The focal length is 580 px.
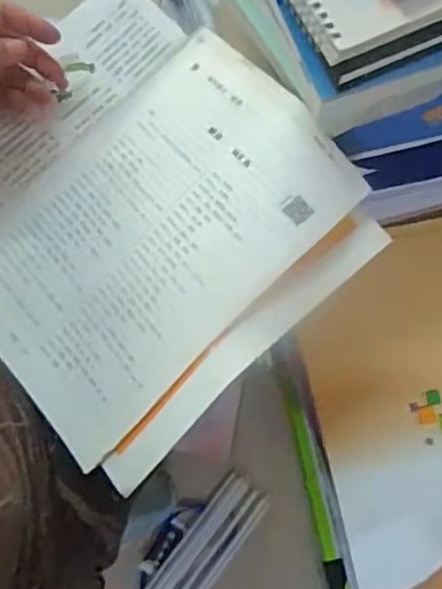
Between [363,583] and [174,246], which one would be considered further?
[363,583]

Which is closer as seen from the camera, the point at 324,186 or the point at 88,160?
the point at 324,186

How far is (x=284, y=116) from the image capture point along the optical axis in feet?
1.331

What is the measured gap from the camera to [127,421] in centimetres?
41.9

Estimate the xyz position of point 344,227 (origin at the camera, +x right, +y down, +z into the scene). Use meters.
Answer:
(0.092, -0.050, 0.423)

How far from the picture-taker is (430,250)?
535mm

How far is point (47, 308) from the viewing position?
46.0 centimetres

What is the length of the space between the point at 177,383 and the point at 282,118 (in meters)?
0.201

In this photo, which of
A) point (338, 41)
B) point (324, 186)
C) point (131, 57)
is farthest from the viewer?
point (131, 57)

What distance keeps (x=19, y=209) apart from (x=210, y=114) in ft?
0.579

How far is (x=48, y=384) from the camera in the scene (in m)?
0.448

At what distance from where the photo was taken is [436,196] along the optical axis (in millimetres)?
523

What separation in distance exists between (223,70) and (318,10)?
0.367ft

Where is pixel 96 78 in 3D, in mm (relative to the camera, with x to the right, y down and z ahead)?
(-105, -184, 485)

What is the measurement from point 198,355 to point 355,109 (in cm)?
20.9

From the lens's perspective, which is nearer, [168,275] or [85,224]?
[168,275]

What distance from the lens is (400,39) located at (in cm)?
36.0

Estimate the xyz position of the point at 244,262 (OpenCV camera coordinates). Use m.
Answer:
(0.017, -0.024, 0.401)

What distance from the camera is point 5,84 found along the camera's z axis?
477 mm

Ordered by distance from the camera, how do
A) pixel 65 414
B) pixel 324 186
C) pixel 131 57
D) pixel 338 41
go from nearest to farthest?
pixel 338 41, pixel 324 186, pixel 65 414, pixel 131 57

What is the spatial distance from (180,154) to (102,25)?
0.476ft

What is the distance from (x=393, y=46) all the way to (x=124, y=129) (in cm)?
22.3

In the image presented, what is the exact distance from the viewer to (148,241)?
438 millimetres
